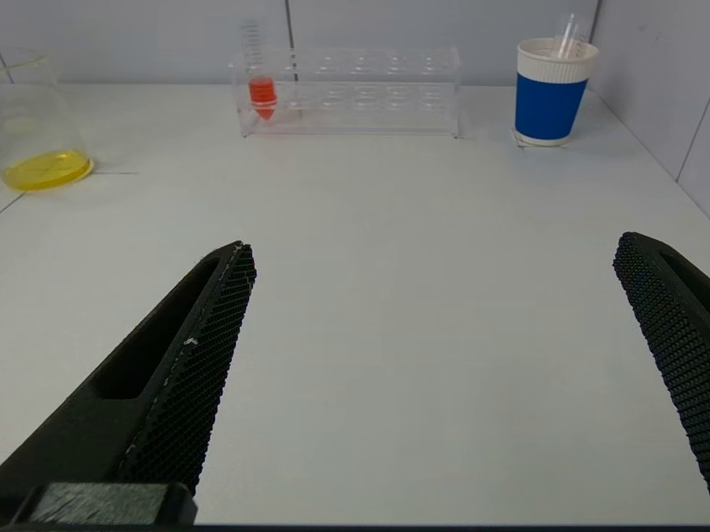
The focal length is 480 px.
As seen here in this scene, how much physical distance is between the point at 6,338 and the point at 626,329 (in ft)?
1.255

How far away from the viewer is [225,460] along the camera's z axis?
0.236 metres

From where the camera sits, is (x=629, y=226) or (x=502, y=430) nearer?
(x=502, y=430)

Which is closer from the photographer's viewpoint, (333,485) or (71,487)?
(71,487)

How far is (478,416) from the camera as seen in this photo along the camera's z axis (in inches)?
9.61

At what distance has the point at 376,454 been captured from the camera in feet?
0.761

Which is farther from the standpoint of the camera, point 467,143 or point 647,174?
point 467,143

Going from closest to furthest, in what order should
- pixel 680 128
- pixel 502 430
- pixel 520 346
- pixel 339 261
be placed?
pixel 502 430 < pixel 520 346 < pixel 339 261 < pixel 680 128

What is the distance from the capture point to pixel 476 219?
391 millimetres

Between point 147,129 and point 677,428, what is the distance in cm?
57.0

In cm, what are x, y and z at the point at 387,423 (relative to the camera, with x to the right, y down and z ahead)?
(1.7, 8.1, 24.6)

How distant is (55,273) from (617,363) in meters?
0.381

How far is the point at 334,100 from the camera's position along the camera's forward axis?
54.6cm

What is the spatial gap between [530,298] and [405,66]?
453mm

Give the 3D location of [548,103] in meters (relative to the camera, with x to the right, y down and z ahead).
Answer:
(0.189, -0.159, 0.457)

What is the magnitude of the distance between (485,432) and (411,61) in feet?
1.803

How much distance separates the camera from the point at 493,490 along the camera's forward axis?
213mm

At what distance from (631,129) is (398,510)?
49.3cm

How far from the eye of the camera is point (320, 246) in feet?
1.217

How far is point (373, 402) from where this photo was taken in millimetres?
256

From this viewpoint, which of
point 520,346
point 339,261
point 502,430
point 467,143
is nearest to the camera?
point 502,430

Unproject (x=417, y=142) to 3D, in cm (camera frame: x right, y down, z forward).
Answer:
(6.7, -13.0, 50.8)

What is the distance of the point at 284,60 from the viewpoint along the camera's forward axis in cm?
65.8
